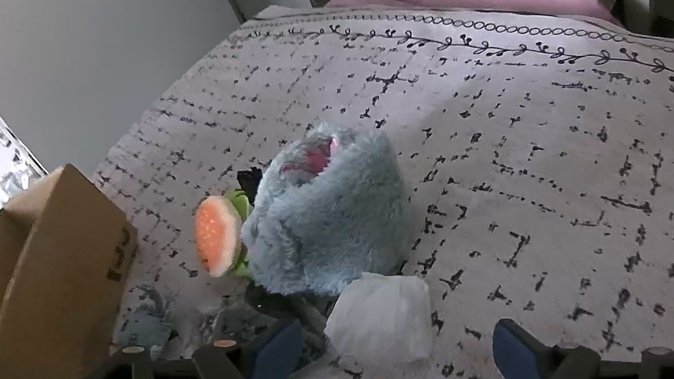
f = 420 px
* **object width the fluffy grey plush:** 3.2 in
